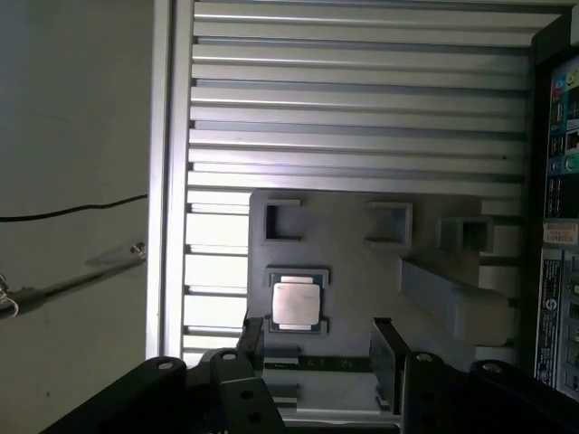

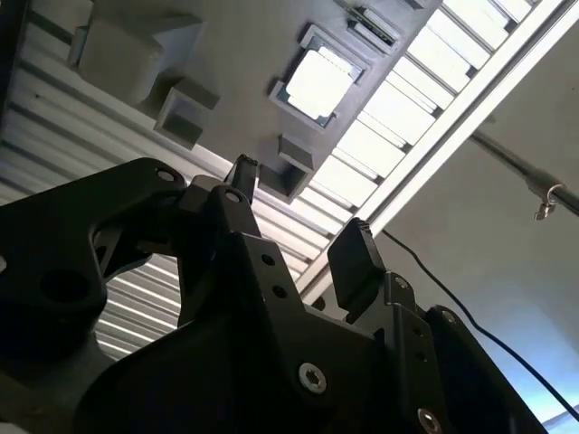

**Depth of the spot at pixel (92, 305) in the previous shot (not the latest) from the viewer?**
118.3 centimeters

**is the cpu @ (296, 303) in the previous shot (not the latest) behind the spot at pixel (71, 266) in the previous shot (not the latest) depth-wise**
No

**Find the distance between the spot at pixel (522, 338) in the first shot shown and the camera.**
33.0 centimeters

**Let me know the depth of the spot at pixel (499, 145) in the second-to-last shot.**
33.5 centimeters

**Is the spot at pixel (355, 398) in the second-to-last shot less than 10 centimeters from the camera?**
No

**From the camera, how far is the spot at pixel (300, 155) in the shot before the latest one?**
33.8 centimeters

